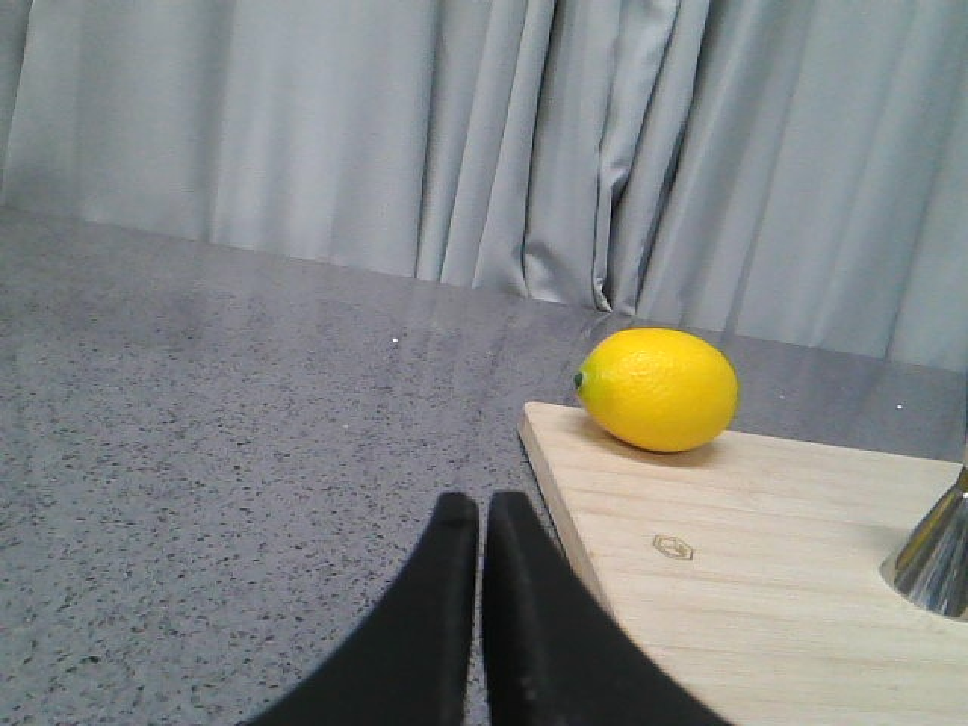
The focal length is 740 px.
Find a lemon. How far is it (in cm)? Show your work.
Location: (657, 386)
Endpoints: (592, 354), (728, 422)
Size in pixels = √((728 - 592)² + (422 - 354)²) = 152 px
True size ≈ 7.8 cm
Depth = focal length × true size / size in pixels = 740 × 7.8 / 152 = 38.0 cm
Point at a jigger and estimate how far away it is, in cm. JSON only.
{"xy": [926, 570], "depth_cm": 31.0}
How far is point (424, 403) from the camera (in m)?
0.449
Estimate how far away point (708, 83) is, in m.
0.717
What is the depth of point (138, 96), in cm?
65.8
